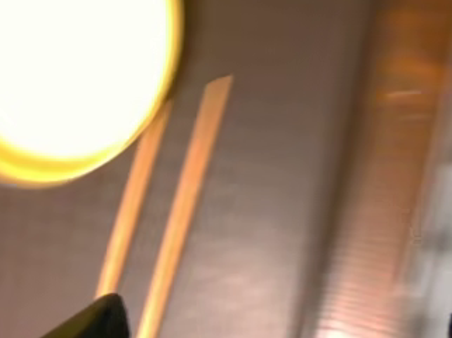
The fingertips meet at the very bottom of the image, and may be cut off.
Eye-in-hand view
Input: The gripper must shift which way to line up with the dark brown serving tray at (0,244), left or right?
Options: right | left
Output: left
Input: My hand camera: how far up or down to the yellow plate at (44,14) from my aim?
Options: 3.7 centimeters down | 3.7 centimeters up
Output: 3.7 centimeters up
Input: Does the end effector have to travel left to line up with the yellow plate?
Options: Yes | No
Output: Yes
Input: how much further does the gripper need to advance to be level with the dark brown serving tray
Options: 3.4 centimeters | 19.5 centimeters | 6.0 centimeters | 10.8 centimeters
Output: 19.5 centimeters
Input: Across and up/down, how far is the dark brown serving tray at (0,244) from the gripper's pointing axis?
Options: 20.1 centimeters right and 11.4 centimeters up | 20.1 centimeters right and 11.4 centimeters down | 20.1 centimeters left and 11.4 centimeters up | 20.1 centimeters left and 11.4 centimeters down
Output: 20.1 centimeters left and 11.4 centimeters down
